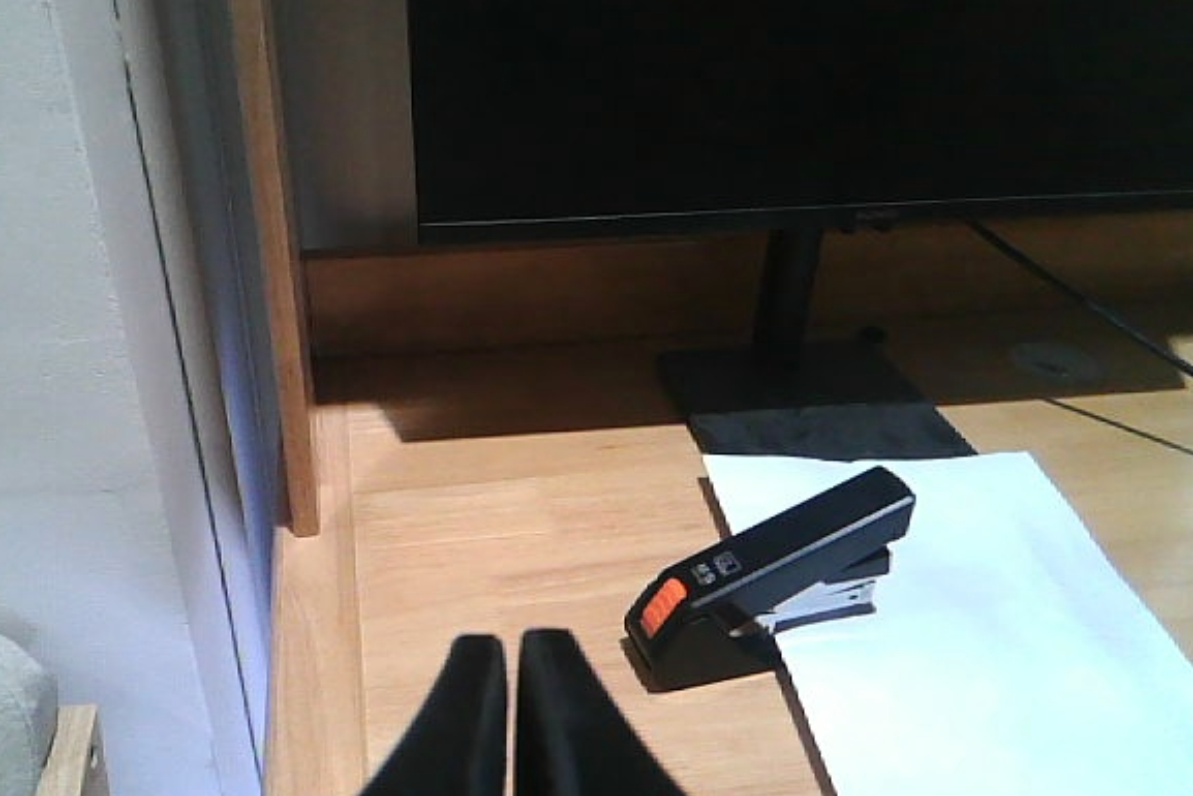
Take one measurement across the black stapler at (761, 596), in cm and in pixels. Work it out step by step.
Real size ~ 14.3 cm
Edges: (640, 657), (908, 523)
Size in pixels = sqrt((908 - 640)**2 + (657 - 523)**2) = 300 px
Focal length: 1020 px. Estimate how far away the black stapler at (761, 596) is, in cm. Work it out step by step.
Distance = focal length * real size / size in pixels = 1020 * 14.3 / 300 = 48.6 cm
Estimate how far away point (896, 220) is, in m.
0.595
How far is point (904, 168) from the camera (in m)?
0.580
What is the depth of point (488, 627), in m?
0.531
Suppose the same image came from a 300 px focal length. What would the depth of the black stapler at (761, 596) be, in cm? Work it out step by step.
Distance = focal length * real size / size in pixels = 300 * 14.3 / 300 = 14.3 cm
